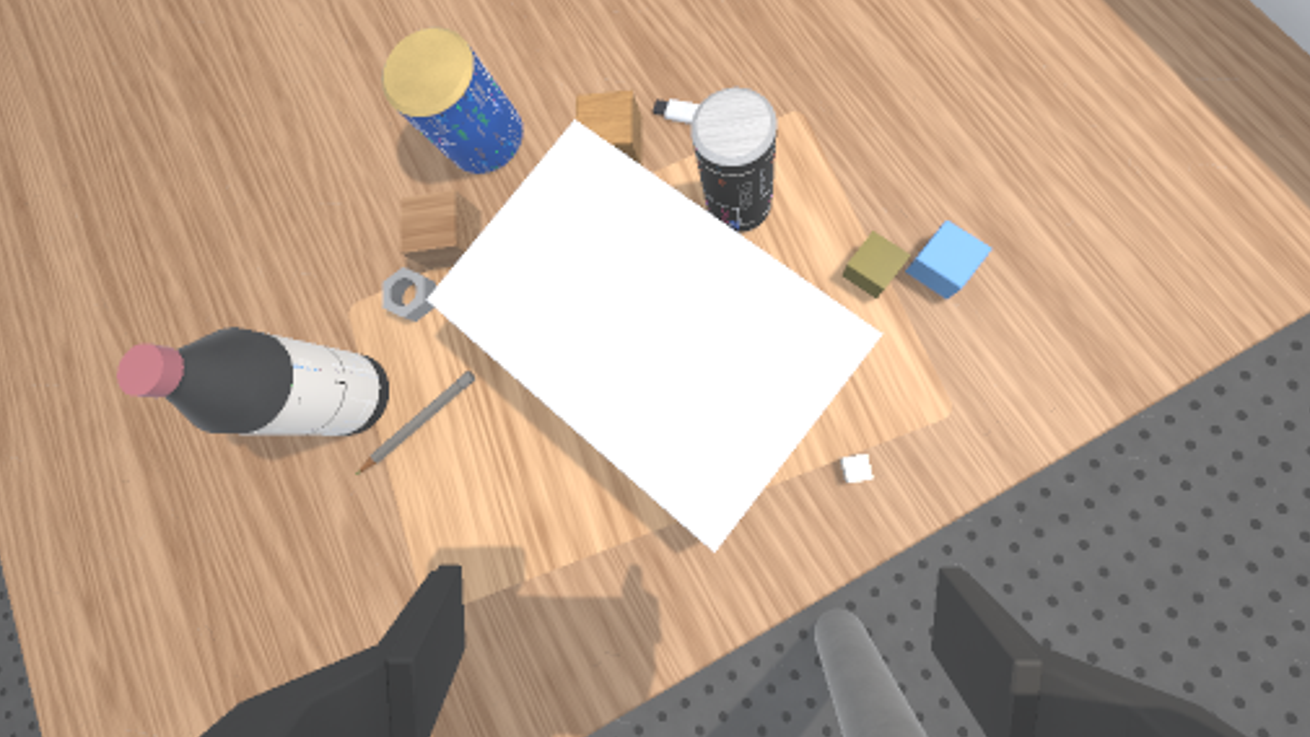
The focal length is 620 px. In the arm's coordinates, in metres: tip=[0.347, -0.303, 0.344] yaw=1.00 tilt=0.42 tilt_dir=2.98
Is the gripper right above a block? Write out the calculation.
Block: at (857, 468)
Where the gripper would land: (737, 498)
Error right in the picture: about 0.082 m
Error up in the picture: about 0.016 m
Picture right, in the arm's axes = (cos(yaw), sin(yaw)) = (cos(1.00), sin(1.00)) = (0.540, 0.841)
Picture up, in the arm's axes = (-sin(yaw), cos(yaw)) = (-0.841, 0.540)
Move = error right * picture right + error up * picture up = 0.082 * (0.540, 0.841) + 0.016 * (-0.841, 0.540) = (0.031, 0.078) m
Target = tip + move = (0.347, -0.303) + (0.031, 0.078) = (0.378, -0.225) m
Length of the move = sqrt(0.031^2 + 0.078^2) = 0.084 m
Lined up (within 0.02 m)? 0.084 >= 0.02, so no
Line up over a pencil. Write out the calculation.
Pencil: at (418, 419)
Where the gripper would land: (737, 498)
Error right in the picture: about -0.260 m
Error up in the picture: about 0.052 m
Picture right, in the arm's axes = (cos(yaw), sin(yaw)) = (cos(1.00), sin(1.00)) = (0.540, 0.841)
Picture up, in the arm's axes = (-sin(yaw), cos(yaw)) = (-0.841, 0.540)
Move = error right * picture right + error up * picture up = -0.260 * (0.540, 0.841) + 0.052 * (-0.841, 0.540) = (-0.184, -0.191) m
Target = tip + move = (0.347, -0.303) + (-0.184, -0.191) = (0.163, -0.494) m
Length of the move = sqrt((-0.184)^2 + (-0.191)^2) = 0.265 m
Already lined up (within 0.02 m)? 0.265 >= 0.02, so no
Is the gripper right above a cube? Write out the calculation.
Cube: at (875, 263)
Where the gripper would land: (737, 498)
Error right in the picture: about 0.102 m
Error up in the picture: about 0.161 m
Picture right, in the arm's axes = (cos(yaw), sin(yaw)) = (cos(1.00), sin(1.00)) = (0.540, 0.841)
Picture up, in the arm's axes = (-sin(yaw), cos(yaw)) = (-0.841, 0.540)
Move = error right * picture right + error up * picture up = 0.102 * (0.540, 0.841) + 0.161 * (-0.841, 0.540) = (-0.080, 0.173) m
Target = tip + move = (0.347, -0.303) + (-0.080, 0.173) = (0.267, -0.130) m
Length of the move = sqrt((-0.080)^2 + 0.173^2) = 0.191 m
Lined up (within 0.02 m)? 0.191 >= 0.02, so no
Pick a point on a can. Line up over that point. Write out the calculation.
Can: at (735, 157)
Where the gripper would land: (737, 498)
Error right in the picture: about 0.006 m
Error up in the picture: about 0.204 m
Picture right, in the arm's axes = (cos(yaw), sin(yaw)) = (cos(1.00), sin(1.00)) = (0.540, 0.841)
Picture up, in the arm's axes = (-sin(yaw), cos(yaw)) = (-0.841, 0.540)
Move = error right * picture right + error up * picture up = 0.006 * (0.540, 0.841) + 0.204 * (-0.841, 0.540) = (-0.168, 0.115) m
Target = tip + move = (0.347, -0.303) + (-0.168, 0.115) = (0.179, -0.188) m
Length of the move = sqrt((-0.168)^2 + 0.115^2) = 0.204 m
Already lined up (within 0.02 m)? 0.204 >= 0.02, so no
